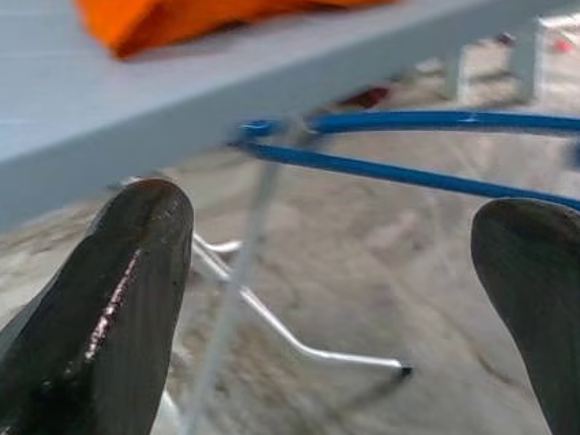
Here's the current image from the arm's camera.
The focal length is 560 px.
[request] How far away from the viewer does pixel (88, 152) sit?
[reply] 0.318 m, roughly.
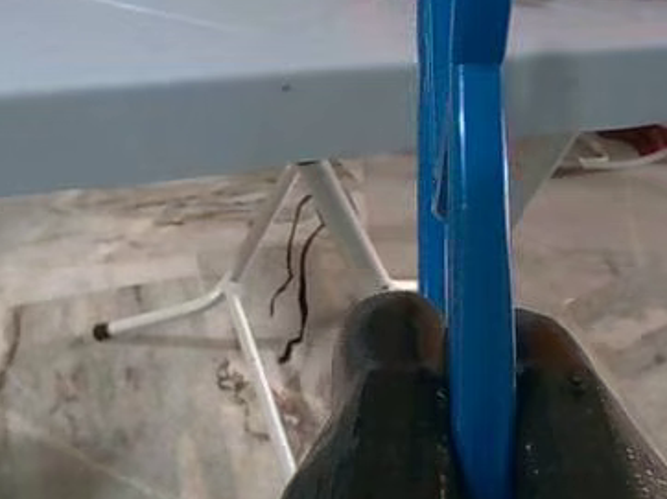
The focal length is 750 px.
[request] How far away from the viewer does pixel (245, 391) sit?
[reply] 1.119 m, roughly.
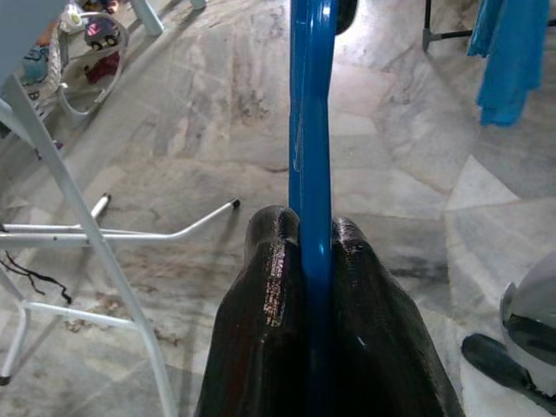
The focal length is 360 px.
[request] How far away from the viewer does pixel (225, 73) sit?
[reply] 1.392 m, roughly.
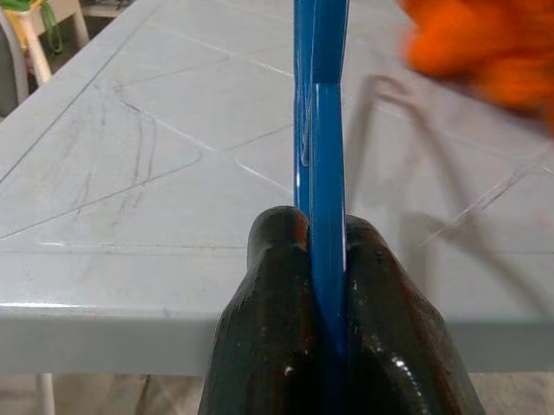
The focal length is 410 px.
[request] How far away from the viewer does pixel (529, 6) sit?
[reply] 0.221 m, roughly.
